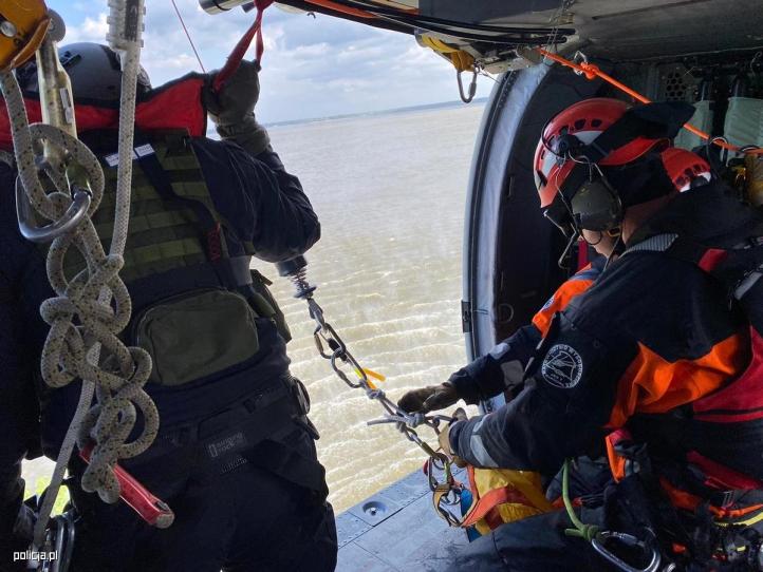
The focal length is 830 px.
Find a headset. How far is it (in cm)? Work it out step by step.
Position in the image: (582, 192)
Edges: (565, 133), (594, 230)
Size in the image = √((594 − 565)² + (230 − 133)²) = 101 px
Real size ≈ 21.7 cm
Distance from the camera = focal length × real size ÷ size in the image = 830 × 21.7 ÷ 101 = 178.3 cm
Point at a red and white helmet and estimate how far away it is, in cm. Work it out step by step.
Position in the image: (581, 134)
Edges: (534, 170), (629, 108)
Size in the image = √((629 − 534)² + (170 − 108)²) = 113 px
Real size ≈ 25.4 cm
Distance from the camera = focal length × real size ÷ size in the image = 830 × 25.4 ÷ 113 = 186.6 cm
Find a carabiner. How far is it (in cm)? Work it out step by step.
Position in the image: (54, 226)
Edges: (18, 220), (87, 211)
Size in the image = √((87 − 18)² + (220 − 211)²) = 70 px
Real size ≈ 8.7 cm
Distance from the camera = focal length × real size ÷ size in the image = 830 × 8.7 ÷ 70 = 103.2 cm
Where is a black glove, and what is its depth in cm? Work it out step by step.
Position in the image: (238, 108)
Edges: (230, 76), (252, 154)
Size in the image = √((252 − 230)² + (154 − 76)²) = 81 px
Real size ≈ 18.0 cm
Distance from the camera = focal length × real size ÷ size in the image = 830 × 18.0 ÷ 81 = 184.4 cm
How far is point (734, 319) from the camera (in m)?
1.60
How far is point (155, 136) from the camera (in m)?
1.61
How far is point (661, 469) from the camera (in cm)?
171.2
